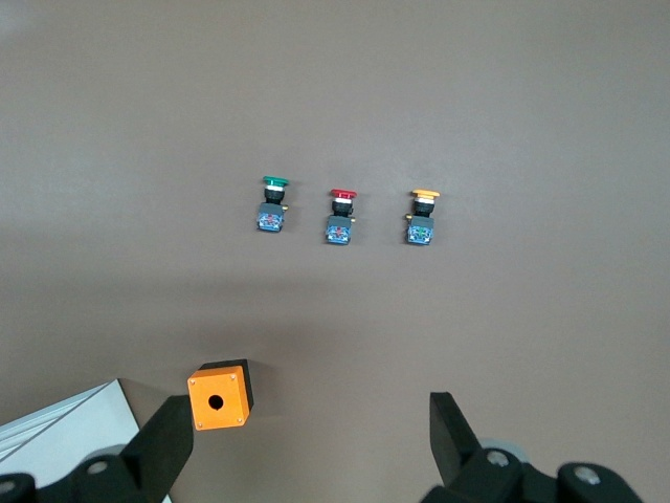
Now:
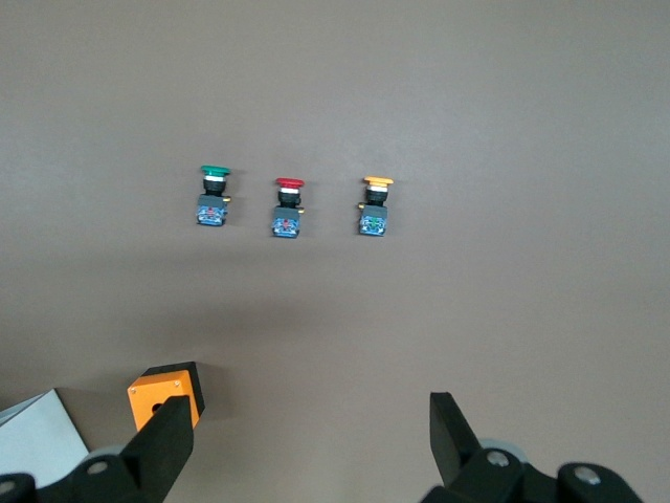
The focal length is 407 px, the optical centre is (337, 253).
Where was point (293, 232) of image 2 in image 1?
[345, 239]
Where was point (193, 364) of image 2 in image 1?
[245, 361]
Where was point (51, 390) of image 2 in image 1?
[115, 380]
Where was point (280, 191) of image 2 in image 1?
[334, 201]
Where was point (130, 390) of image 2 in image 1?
[189, 381]
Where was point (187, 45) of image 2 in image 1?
[256, 69]
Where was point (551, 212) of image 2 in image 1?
[590, 226]
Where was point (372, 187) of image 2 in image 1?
[420, 198]
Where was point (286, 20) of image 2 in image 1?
[345, 48]
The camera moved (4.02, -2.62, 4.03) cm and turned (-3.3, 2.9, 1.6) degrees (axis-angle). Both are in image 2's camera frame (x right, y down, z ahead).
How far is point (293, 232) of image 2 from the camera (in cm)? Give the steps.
Same point in image 1: (345, 239)
Lens distortion: small
Without the rotation = (345, 239) rotated by (3.3, -2.9, -1.6) degrees = (324, 216)
Disparity in x = 324 - 293 = 31 px
Pixels from centre = 324 - 337 = -13 px
Depth = (focal length * move right - pixels from centre * move ahead) / disparity = (407 * 4.02 - (-13) * 4.03) / 31 = (1636.14 - (-52.39)) / 31 = 1688.53 / 31 = 54.5 cm
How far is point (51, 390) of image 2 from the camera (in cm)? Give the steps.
Same point in image 1: (115, 380)
Lens distortion: small
Without the rotation = (115, 380) rotated by (3.3, -2.9, -1.6) degrees = (95, 364)
Disparity in x = 95 - 51 = 44 px
Pixels from centre = 95 - 337 = -242 px
Depth = (focal length * move right - pixels from centre * move ahead) / disparity = (407 * 4.02 - (-242) * 4.03) / 44 = (1636.14 - (-975.26)) / 44 = 2611.4 / 44 = 59.4 cm
